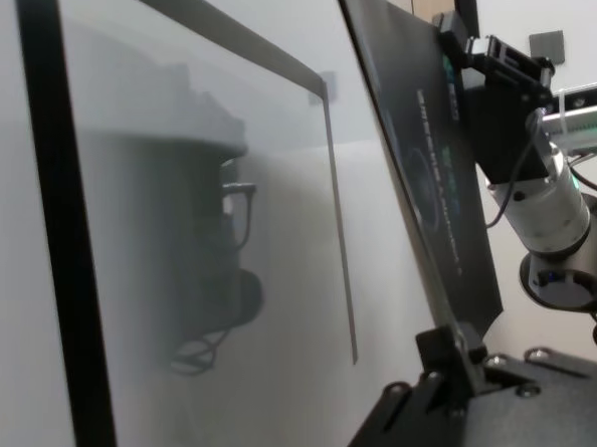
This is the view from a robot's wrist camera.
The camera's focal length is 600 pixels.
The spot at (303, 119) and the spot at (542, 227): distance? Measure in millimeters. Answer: 298mm
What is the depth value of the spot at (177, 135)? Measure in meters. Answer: 0.237m
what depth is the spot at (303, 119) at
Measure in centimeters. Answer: 38.7cm
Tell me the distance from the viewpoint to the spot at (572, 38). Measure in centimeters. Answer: 148.8cm
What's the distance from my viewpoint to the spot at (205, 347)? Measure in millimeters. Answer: 243mm
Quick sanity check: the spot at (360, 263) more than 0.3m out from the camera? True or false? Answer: true
